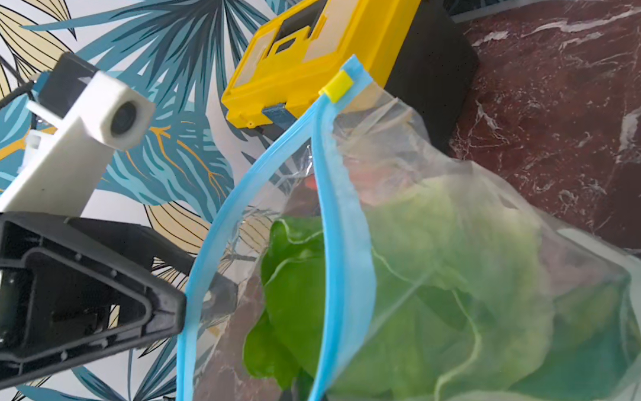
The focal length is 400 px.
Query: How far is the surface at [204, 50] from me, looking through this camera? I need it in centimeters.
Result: 67.8 cm
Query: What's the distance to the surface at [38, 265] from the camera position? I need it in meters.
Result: 0.163 m
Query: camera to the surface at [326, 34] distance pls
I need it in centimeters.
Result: 44.0 cm
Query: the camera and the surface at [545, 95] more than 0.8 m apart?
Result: No
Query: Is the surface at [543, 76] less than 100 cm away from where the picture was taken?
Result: Yes
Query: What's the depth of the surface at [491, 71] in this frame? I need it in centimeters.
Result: 48.6 cm
